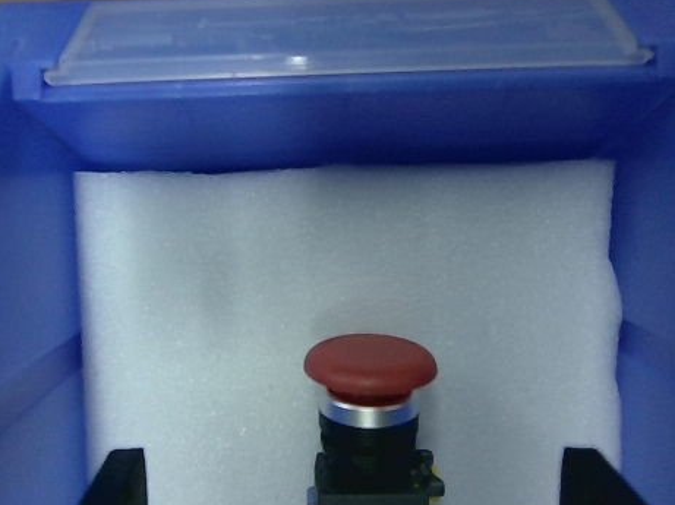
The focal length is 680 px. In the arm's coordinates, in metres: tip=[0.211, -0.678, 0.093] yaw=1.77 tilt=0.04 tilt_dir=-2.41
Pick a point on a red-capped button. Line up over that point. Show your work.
Red-capped button: pixel (366, 368)
Going straight down, the gripper lands at: (352, 409)
Error right in the picture ≈ 0.005 m
Error up in the picture ≈ 0.012 m
Picture right, in the arm's axes = (cos(yaw), sin(yaw)) = (cos(1.77), sin(1.77)) = (-0.198, 0.980)
Picture up, in the arm's axes = (-sin(yaw), cos(yaw)) = (-0.980, -0.198)
Move = error right × picture right + error up × picture up = 0.005 × (-0.198, 0.980) + 0.012 × (-0.980, -0.198) = (-0.013, 0.003) m
Target = tip + move = (0.211, -0.678) + (-0.013, 0.003) = (0.198, -0.675) m
Length of the move = √((-0.013)² + 0.003²) = 0.013 m
Lined up before the move (within 0.02 m)? 0.013 < 0.02, so yes
